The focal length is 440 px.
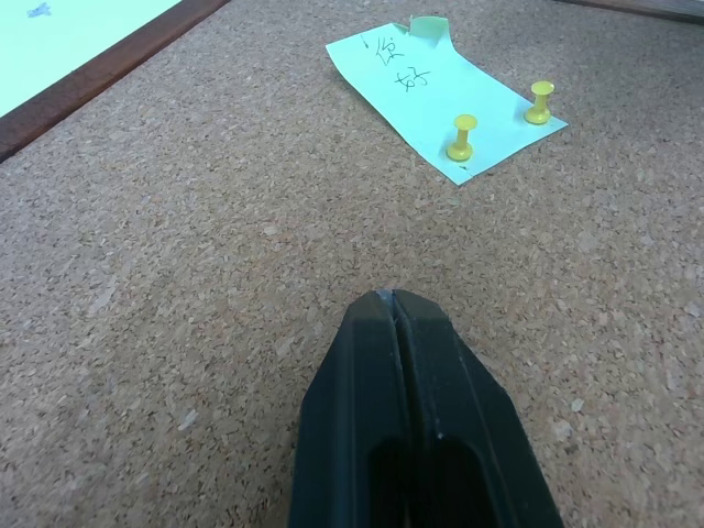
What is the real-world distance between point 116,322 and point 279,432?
0.05 metres

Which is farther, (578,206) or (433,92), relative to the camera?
(433,92)

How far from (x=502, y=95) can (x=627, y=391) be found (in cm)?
10.9

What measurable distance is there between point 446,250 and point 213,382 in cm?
6.6

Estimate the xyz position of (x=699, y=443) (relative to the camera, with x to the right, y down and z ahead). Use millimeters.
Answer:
(69, 36, 85)

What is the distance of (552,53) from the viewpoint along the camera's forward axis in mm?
171

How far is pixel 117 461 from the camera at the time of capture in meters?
0.09

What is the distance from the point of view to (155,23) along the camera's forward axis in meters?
0.19

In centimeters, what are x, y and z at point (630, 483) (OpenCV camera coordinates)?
(5.3, 4.2, 8.1)

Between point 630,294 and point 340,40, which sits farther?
point 340,40

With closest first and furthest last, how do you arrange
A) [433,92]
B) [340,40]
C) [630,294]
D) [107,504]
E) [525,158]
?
[107,504], [630,294], [525,158], [433,92], [340,40]

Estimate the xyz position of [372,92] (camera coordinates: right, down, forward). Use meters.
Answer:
(0.007, -0.063, 0.157)

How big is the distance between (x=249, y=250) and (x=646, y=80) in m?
0.16

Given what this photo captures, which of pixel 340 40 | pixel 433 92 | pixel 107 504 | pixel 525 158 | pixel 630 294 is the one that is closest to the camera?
pixel 107 504

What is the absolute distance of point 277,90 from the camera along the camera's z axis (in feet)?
0.52

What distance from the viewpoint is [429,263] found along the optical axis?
4.43 inches

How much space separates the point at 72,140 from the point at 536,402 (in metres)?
0.16

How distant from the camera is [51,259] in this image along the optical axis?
11.6 centimetres

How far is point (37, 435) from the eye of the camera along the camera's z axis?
3.51 inches

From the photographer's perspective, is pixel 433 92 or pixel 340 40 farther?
pixel 340 40

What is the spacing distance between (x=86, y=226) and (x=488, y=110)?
0.13 m

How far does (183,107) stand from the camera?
0.510 ft

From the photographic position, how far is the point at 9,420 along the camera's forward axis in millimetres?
91
